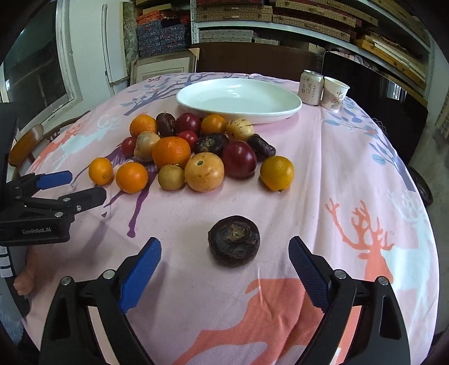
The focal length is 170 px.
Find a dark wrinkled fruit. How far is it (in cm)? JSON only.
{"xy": [234, 237], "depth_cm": 12.7}
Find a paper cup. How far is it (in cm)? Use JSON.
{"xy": [334, 90], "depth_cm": 30.9}
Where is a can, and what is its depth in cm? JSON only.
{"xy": [311, 81], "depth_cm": 32.8}
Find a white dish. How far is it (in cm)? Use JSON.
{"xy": [258, 102], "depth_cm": 34.6}
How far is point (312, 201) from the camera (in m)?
0.171
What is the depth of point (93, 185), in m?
0.190
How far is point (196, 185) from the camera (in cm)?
17.0
